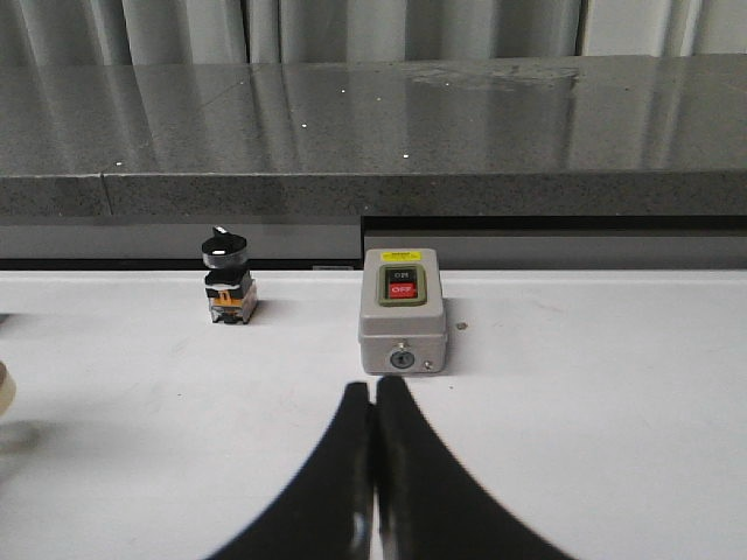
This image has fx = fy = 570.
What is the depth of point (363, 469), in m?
0.080
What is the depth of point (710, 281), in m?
0.498
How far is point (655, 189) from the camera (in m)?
0.469
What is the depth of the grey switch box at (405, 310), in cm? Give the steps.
Actual size ≈ 5.5 cm
Edge pixels: (360, 312), (444, 310)
Size in pixels = sqrt((444 - 360)^2 + (312 - 310)^2) = 84 px
Depth = focal length * actual size / size in pixels = 570 * 5.5 / 84 = 37.3 cm
